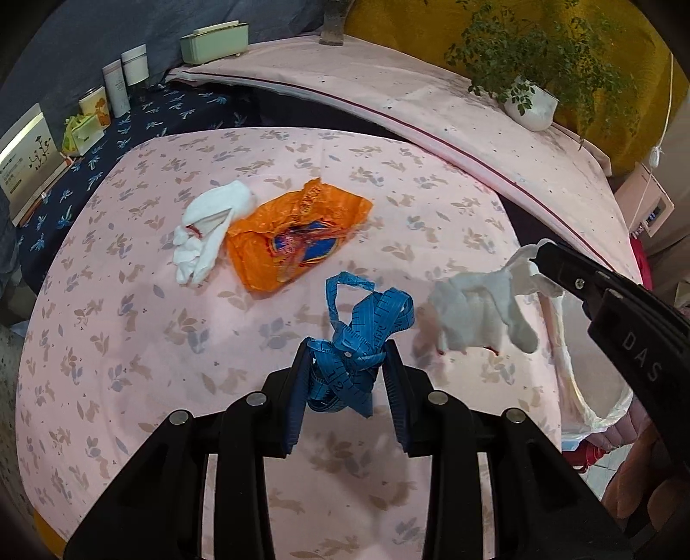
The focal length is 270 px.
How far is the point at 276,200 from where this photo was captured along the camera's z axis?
0.272 metres

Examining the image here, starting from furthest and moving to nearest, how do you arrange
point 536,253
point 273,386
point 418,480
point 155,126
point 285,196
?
point 155,126 → point 285,196 → point 418,480 → point 536,253 → point 273,386

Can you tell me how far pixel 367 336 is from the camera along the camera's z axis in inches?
4.53

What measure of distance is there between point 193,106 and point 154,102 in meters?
0.218

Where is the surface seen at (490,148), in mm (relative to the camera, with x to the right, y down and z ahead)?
(248, -225, 365)

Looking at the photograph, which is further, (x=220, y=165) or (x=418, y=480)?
(x=220, y=165)

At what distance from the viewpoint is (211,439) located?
0.060 m

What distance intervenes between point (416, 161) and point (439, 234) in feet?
0.487

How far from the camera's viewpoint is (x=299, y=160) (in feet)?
1.076

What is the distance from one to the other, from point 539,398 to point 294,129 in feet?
1.620

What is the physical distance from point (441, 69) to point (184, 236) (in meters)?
1.030

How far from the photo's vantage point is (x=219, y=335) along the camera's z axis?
0.666 feet

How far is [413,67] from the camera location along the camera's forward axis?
0.629m

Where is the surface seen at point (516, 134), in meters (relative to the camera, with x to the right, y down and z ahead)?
(0.412, -0.350, 0.470)

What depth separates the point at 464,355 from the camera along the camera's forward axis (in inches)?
8.70

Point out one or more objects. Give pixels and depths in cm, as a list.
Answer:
- tangled blue measuring tape [360, 340]: 11.3 cm
- orange plastic wrapper [298, 237]: 26.0 cm
- pink rabbit-print table [130, 345]: 18.1 cm

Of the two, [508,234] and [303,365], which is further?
[508,234]

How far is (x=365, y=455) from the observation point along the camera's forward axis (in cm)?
17.0
